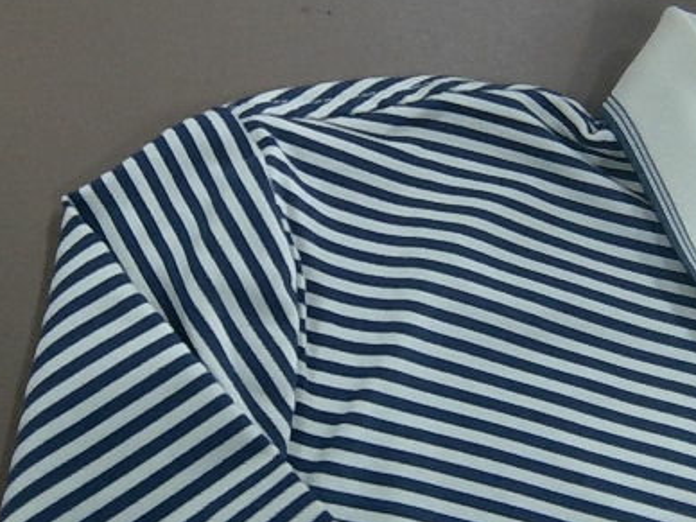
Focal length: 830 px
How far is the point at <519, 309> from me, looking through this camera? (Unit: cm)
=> 22.9 centimetres from the camera.
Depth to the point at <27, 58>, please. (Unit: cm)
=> Around 22.0 centimetres.
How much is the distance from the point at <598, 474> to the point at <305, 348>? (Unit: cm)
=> My estimate is 8.2 centimetres.
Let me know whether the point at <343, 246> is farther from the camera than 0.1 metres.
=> yep
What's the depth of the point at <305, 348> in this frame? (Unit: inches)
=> About 8.4 inches from the camera.
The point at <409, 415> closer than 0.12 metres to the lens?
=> nope
